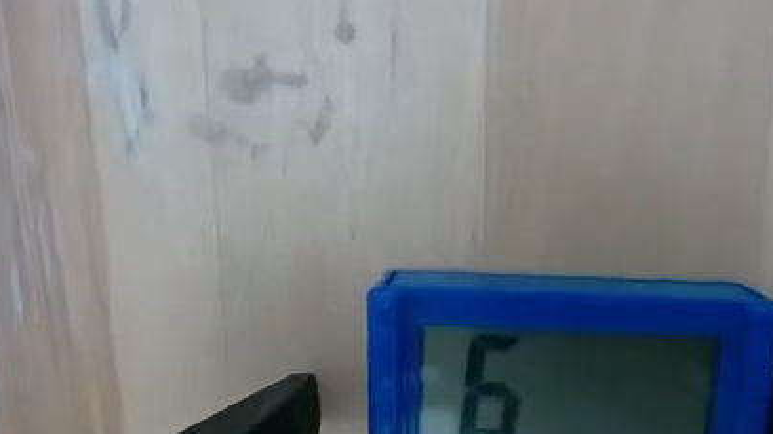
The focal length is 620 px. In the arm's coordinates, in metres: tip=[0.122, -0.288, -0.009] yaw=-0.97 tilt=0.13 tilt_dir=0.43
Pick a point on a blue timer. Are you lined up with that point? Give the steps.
Blue timer: at (556, 379)
Going straight down, the gripper lands at: (536, 391)
Gap right in the picture ≈ 0.002 m
Gap up in the picture ≈ 0.006 m
Picture right, in the arm's axes = (cos(yaw), sin(yaw)) = (cos(-0.97), sin(-0.97)) = (0.565, -0.825)
Picture up, in the arm's axes = (-sin(yaw), cos(yaw)) = (0.825, 0.565)
Move = gap right × picture right + gap up × picture up = 0.002 × (0.565, -0.825) + 0.006 × (0.825, 0.565) = (0.006, 0.002) m
New position = tip + move = (0.122, -0.288) + (0.006, 0.002) = (0.128, -0.286) m
Length of the move = √(0.006² + 0.002²) = 0.006 m
Lined up (within 0.02 m)? 0.006 < 0.02, so yes
